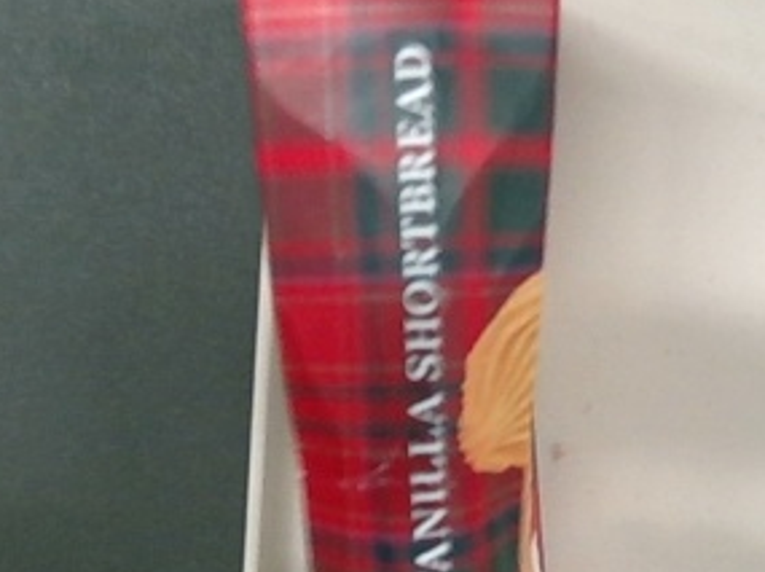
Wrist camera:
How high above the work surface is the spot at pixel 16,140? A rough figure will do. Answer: It's 0 mm up.
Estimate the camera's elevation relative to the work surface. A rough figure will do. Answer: The camera is at 228 mm.
